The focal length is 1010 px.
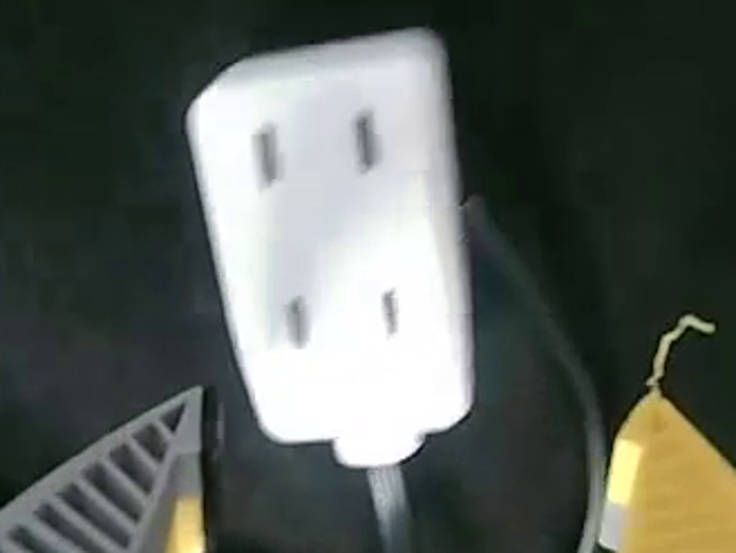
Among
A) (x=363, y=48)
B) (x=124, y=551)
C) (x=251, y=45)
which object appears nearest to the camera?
(x=124, y=551)

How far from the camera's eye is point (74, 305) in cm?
16.0

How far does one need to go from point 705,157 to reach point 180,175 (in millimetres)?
74

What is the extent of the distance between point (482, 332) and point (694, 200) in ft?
0.113

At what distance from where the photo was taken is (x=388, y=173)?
0.123 m

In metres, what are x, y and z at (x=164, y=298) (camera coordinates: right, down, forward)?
(-0.032, 0.004, 0.158)

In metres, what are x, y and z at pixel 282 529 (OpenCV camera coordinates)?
(-0.014, 0.042, 0.170)

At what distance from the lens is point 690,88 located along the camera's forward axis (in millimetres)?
139

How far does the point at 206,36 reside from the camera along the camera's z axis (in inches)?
5.63

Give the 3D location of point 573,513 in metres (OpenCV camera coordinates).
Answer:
(0.032, 0.037, 0.163)

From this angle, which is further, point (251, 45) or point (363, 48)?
point (251, 45)

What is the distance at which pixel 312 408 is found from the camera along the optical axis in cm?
13.4

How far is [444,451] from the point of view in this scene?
6.36 inches

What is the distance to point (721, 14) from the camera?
0.135 meters

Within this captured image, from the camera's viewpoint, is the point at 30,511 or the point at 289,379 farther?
the point at 289,379

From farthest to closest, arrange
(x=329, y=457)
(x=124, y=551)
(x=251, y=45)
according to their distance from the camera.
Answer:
(x=329, y=457)
(x=251, y=45)
(x=124, y=551)

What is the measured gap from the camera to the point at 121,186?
0.152 m

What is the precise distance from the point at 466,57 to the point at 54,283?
7.3 centimetres

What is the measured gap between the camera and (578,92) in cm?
14.0

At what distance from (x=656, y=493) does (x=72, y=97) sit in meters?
0.097

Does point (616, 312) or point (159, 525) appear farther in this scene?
point (616, 312)

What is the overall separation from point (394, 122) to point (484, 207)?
1.21 inches

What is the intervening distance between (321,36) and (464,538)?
0.082 metres
